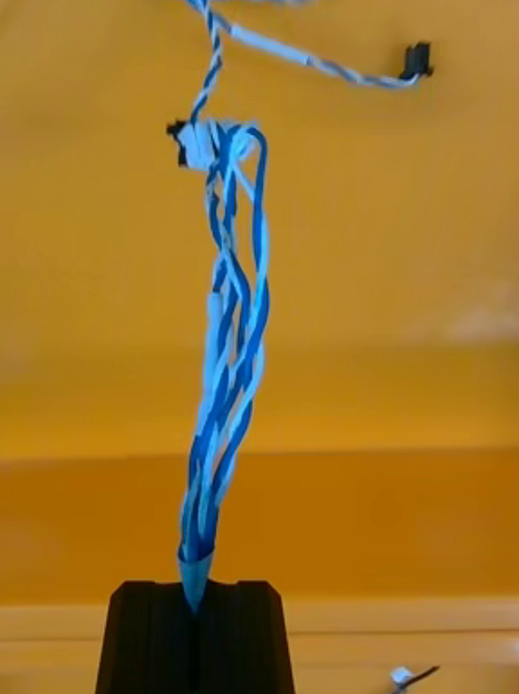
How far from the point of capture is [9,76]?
206 mm

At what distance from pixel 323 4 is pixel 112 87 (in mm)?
68

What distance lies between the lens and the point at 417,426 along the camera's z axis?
28.2 cm

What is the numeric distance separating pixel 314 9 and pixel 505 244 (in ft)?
0.334

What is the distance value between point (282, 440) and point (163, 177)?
0.373ft

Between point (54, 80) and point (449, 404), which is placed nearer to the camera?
point (54, 80)

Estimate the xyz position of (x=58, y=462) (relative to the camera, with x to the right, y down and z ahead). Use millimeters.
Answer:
(-79, 45, 282)

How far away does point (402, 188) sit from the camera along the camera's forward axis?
23.2cm

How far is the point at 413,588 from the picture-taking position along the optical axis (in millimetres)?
240

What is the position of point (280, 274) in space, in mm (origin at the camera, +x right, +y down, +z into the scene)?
(7, -25, 245)

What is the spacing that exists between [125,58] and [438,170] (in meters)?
0.106

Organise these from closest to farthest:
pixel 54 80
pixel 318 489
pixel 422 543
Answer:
1. pixel 54 80
2. pixel 422 543
3. pixel 318 489

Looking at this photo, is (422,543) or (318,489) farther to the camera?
(318,489)

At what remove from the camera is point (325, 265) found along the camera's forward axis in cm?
24.5

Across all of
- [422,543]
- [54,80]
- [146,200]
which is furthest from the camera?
[422,543]

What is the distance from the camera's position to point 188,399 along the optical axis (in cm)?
27.1

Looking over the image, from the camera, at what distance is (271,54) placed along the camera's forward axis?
0.680 ft

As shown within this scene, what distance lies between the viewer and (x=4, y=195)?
0.739 ft

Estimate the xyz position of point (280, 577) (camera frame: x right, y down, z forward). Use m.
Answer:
(0.006, 0.074, 0.243)

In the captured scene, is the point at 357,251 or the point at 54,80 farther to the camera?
the point at 357,251

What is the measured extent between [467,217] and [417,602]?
0.408 ft

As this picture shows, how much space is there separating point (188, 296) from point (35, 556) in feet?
0.338

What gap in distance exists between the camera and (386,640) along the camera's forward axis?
9.69 inches
